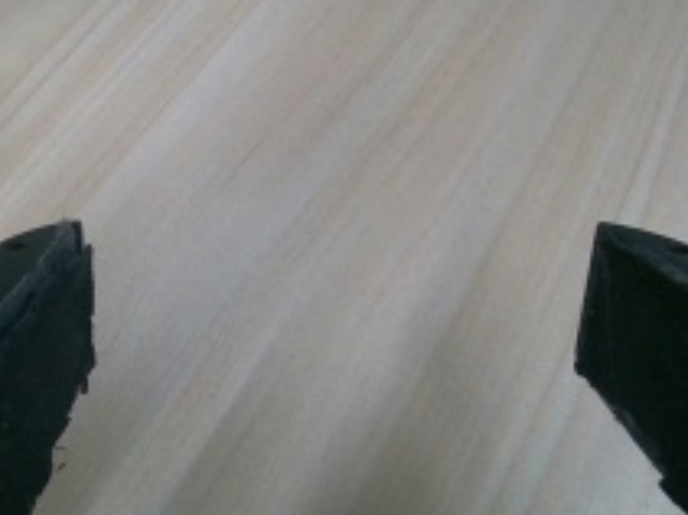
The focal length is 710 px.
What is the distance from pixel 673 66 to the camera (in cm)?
18.8

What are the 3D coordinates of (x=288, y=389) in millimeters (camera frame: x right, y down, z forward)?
(-11, 26, 143)

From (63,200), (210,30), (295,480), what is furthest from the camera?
(210,30)

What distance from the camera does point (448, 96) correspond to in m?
0.178

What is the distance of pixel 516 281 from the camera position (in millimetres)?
157

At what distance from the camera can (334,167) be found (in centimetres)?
16.6

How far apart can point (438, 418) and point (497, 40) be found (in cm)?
10.1

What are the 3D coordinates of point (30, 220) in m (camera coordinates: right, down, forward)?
(-0.071, -0.008, 0.154)

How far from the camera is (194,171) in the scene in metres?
0.163

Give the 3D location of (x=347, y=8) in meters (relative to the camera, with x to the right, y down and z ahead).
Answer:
(0.001, -0.067, 0.189)

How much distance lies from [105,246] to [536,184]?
0.099m

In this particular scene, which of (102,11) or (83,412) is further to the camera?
(102,11)

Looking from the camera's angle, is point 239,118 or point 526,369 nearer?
point 526,369

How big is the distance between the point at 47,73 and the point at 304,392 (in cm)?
10.5

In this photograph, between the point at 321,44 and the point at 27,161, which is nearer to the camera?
the point at 27,161

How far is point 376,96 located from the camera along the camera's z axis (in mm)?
176

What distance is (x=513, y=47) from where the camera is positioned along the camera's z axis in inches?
7.35

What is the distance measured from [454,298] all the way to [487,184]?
30mm

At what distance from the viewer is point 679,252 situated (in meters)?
0.088

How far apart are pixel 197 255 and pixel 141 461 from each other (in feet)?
0.146

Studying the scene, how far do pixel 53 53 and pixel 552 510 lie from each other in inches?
6.13

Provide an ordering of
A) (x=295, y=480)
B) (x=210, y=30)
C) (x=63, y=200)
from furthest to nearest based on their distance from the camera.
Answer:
1. (x=210, y=30)
2. (x=63, y=200)
3. (x=295, y=480)

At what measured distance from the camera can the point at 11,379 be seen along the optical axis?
2.66 inches
